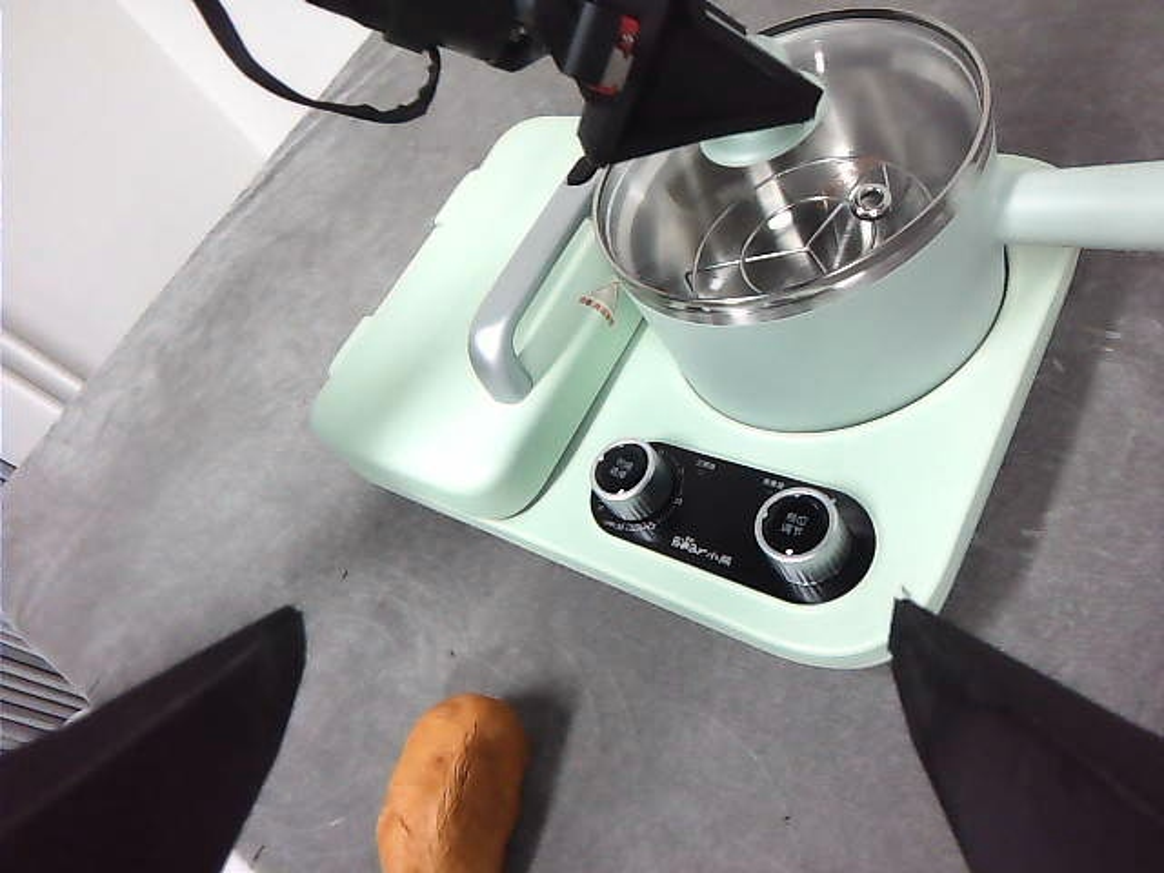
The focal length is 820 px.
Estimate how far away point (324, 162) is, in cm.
84.4
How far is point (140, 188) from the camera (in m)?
1.426
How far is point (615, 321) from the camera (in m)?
0.416
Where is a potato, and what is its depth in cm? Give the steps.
Position in the image: (450, 810)
Opposite edges: (391, 776), (518, 798)
Apparent span = sqrt((518 - 391)**2 + (798 - 776)**2) = 129 px
True span ~ 5.8 cm
Depth = focal length * true span / apparent span = 820 * 5.8 / 129 = 36.9 cm
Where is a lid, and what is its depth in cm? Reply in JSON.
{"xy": [713, 244], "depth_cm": 36.1}
